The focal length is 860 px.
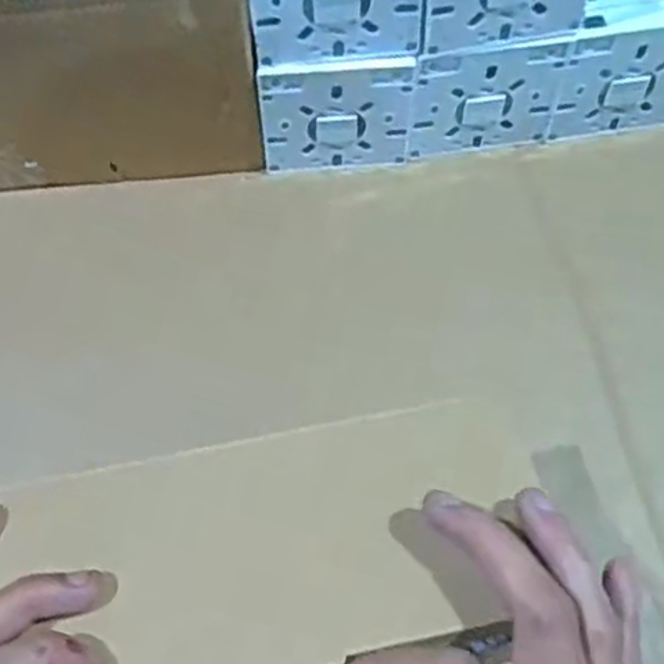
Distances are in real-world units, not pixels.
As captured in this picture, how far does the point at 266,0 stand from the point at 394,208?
15.2 centimetres

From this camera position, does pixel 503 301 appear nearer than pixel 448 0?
No

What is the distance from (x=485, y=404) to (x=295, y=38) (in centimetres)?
21.8

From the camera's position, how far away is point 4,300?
491mm

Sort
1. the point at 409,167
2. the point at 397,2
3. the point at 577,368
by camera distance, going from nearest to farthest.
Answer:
the point at 397,2 → the point at 577,368 → the point at 409,167

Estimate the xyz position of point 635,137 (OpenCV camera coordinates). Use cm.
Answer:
(19.0, -12.1, 53.7)

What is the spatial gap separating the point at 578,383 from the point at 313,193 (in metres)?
0.188

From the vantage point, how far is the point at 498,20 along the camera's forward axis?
17.36 inches

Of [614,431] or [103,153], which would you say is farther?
[103,153]

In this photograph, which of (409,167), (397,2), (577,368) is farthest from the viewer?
(409,167)

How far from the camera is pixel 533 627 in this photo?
0.275 m

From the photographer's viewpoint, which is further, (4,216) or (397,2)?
(4,216)

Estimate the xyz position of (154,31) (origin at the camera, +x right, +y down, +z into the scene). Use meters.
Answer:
(-0.089, -0.151, 0.422)

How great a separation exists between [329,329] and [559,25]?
0.207 m

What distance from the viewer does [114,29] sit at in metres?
0.419

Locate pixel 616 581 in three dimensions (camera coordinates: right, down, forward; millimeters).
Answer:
(104, 91, 324)

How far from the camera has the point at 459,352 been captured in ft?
1.582

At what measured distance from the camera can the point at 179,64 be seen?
444 millimetres

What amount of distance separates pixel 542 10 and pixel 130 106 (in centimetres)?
22.8

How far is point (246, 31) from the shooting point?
42.7cm

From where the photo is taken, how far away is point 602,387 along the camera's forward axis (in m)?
0.457

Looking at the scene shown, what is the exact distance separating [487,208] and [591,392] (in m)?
0.126

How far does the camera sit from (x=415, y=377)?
48.1 centimetres
